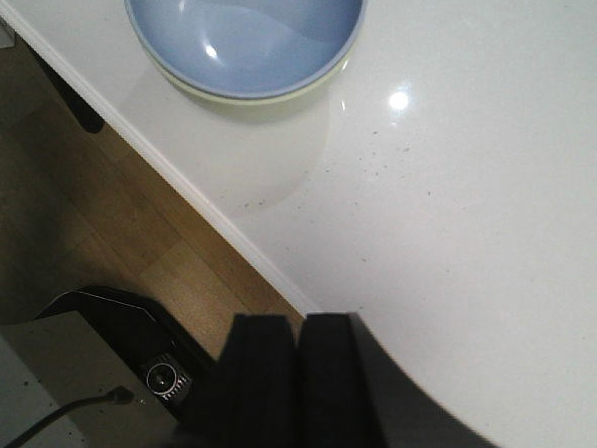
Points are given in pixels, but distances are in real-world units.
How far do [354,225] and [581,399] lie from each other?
158mm

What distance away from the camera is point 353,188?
0.315m

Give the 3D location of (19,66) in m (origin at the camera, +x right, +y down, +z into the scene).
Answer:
(-0.699, -0.394, 1.234)

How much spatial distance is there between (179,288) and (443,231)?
0.856 m

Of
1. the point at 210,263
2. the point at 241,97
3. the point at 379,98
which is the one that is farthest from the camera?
the point at 210,263

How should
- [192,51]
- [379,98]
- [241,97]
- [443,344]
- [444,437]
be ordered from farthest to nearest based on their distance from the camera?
[379,98] → [192,51] → [443,344] → [241,97] → [444,437]

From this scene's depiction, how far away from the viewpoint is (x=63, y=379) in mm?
657

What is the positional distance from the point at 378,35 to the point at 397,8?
2.8 cm

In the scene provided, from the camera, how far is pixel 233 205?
1.014ft

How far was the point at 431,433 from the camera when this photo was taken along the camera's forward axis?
0.249ft

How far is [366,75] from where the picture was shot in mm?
340

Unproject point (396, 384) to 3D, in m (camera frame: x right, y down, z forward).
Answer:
(0.017, 0.028, 0.088)

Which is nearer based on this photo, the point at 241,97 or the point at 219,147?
the point at 241,97

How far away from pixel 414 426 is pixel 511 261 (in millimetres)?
253

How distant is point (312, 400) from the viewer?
88 mm

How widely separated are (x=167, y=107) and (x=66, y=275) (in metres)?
0.881

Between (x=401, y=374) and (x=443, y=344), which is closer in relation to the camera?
(x=401, y=374)

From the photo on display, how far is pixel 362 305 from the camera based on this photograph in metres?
0.294

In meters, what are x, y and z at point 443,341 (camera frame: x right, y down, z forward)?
(0.083, 0.068, 0.289)

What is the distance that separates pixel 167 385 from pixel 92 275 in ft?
1.080

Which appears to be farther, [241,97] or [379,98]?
[379,98]

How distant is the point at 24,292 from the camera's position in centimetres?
106.5

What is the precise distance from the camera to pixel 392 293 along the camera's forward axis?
0.972ft
